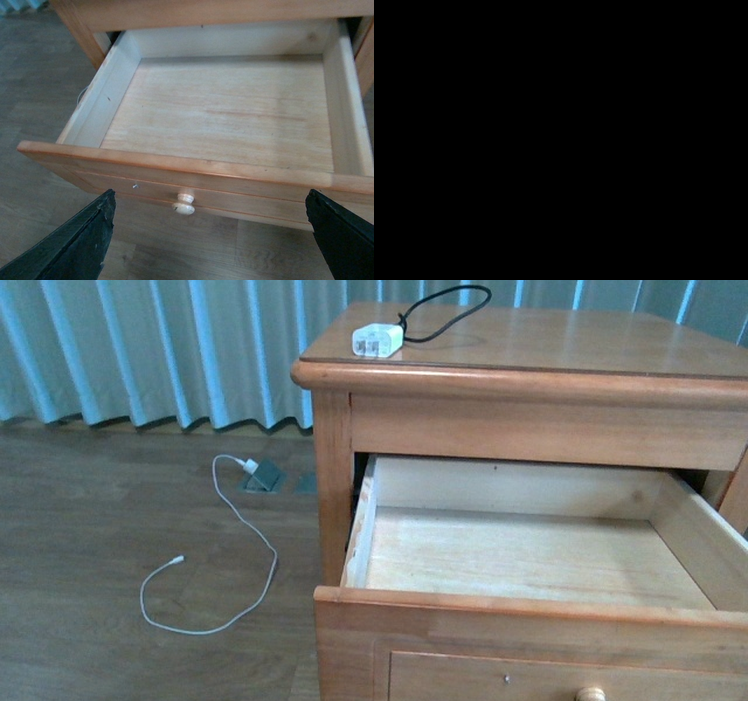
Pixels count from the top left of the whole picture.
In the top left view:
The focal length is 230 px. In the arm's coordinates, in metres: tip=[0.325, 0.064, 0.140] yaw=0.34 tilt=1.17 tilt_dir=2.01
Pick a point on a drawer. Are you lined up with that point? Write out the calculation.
Drawer: at (205, 167)
Where the gripper would land if it went straight down: (233, 266)
Error right in the picture ≈ -0.011 m
Error up in the picture ≈ 0.061 m
Picture right, in the arm's axes = (cos(yaw), sin(yaw)) = (cos(0.34), sin(0.34)) = (0.943, 0.333)
Picture up, in the arm's axes = (-sin(yaw), cos(yaw)) = (-0.333, 0.943)
Move = error right × picture right + error up × picture up = -0.011 × (0.943, 0.333) + 0.061 × (-0.333, 0.943) = (-0.031, 0.054) m
Goal = tip + move = (0.325, 0.064) + (-0.031, 0.054) = (0.294, 0.118) m
Length of the move = √((-0.031)² + 0.054²) = 0.062 m
Lined up (within 0.02 m)? 0.062 ≥ 0.02, so no
